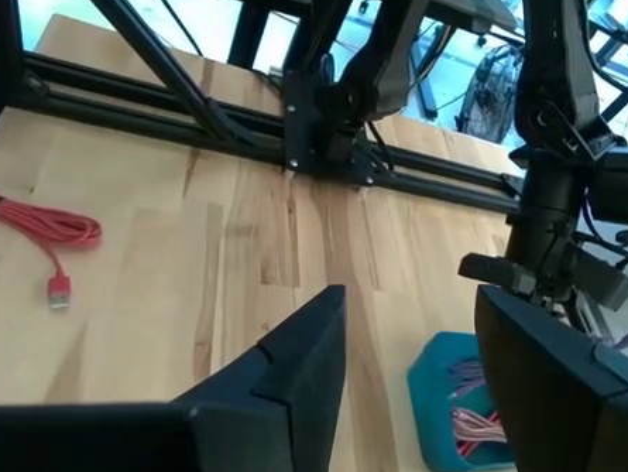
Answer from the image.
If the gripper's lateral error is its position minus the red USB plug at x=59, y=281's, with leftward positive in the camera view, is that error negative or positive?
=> negative
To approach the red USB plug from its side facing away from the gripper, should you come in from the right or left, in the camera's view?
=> left
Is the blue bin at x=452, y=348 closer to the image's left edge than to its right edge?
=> no
